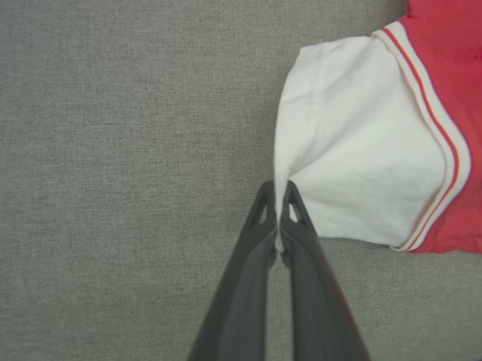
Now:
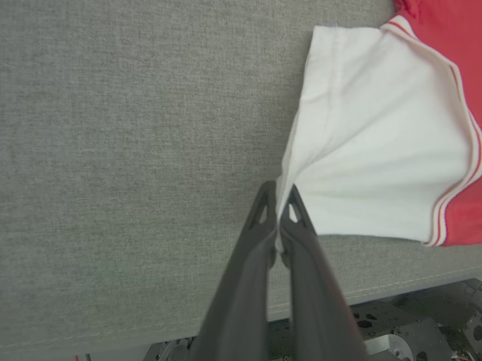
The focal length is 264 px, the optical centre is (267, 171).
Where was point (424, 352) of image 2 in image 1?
out of view
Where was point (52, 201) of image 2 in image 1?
[55, 317]
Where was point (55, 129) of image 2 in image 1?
[57, 258]
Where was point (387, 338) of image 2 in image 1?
out of view
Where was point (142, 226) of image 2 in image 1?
[126, 336]
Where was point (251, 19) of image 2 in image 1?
[218, 144]
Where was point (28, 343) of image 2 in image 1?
out of view
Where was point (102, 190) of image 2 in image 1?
[93, 306]
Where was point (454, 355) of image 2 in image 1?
out of view
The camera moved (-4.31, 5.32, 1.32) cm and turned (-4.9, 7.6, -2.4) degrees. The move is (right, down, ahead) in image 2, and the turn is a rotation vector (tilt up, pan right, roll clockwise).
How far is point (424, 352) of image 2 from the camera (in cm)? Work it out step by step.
In image 1: out of view, so can't triangulate
Depth ~ 41.0 cm
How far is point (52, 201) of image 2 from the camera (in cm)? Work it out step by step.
In image 1: (55, 317)
Lens distortion: too large to triangulate
Depth ~ 12.3 cm
